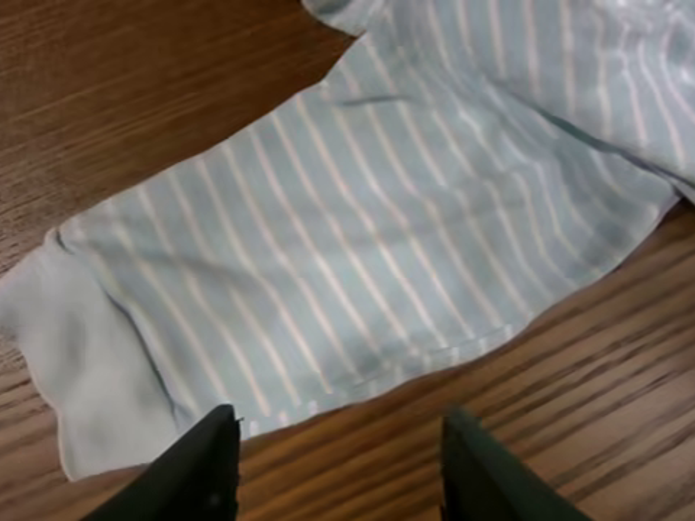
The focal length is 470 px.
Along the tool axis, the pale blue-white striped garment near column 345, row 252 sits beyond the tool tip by 7.3 cm.
